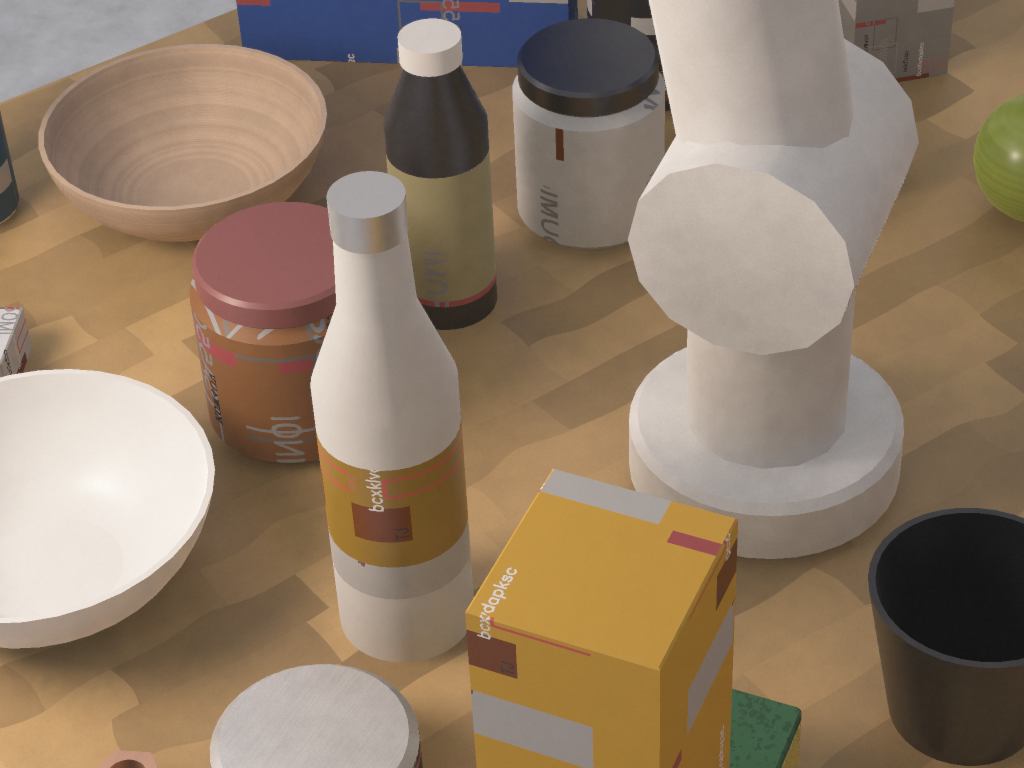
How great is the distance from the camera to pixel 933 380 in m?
1.134

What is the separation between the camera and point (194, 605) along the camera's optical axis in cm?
104.0

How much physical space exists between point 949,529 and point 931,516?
0.036 ft

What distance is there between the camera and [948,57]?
132.4 centimetres

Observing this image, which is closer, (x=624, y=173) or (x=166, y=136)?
(x=624, y=173)

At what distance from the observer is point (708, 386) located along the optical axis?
102.8cm

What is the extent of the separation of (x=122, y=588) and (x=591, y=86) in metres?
0.363

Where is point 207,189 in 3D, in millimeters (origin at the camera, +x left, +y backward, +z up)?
(167, -1269, 107)

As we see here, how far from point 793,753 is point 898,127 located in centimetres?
26.6

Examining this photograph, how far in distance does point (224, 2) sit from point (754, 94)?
206.9 cm

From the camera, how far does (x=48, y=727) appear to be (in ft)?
3.245

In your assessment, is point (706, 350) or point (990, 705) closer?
point (990, 705)

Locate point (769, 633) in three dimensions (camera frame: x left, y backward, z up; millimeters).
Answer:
(-113, -1014, -109)

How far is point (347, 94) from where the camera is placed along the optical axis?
1.340m

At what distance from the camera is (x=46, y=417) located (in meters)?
1.087

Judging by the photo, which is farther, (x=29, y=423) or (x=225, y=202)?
(x=225, y=202)

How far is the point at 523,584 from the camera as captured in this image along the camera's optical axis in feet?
2.467

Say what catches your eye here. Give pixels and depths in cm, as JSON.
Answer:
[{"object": "jar", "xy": [586, 130], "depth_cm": 116.6}, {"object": "bottle", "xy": [443, 175], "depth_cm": 111.4}]
